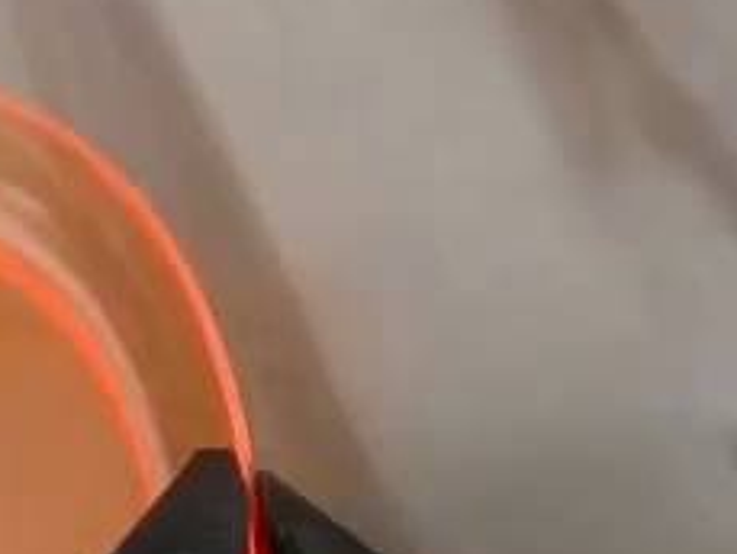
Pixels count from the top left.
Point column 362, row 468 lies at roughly 11.6 cm from the camera.
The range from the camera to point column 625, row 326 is 11.4 cm.
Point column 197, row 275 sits 13.0 cm from the camera.
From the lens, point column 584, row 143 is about 12.2 cm away.
